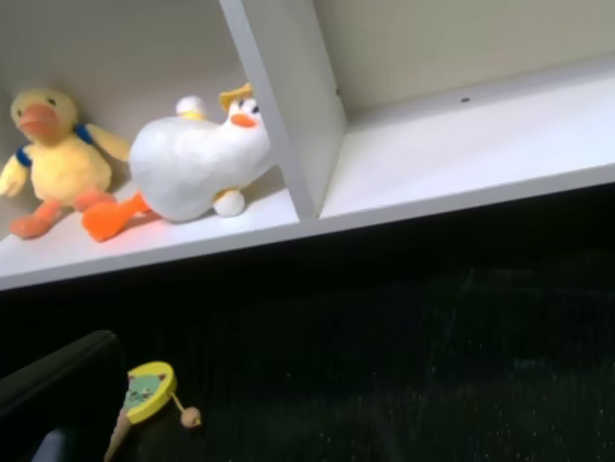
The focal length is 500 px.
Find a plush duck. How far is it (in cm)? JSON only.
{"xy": [62, 159], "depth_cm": 43.2}
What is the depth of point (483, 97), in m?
0.44
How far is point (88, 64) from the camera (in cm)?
45.1
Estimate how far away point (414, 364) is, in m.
0.31
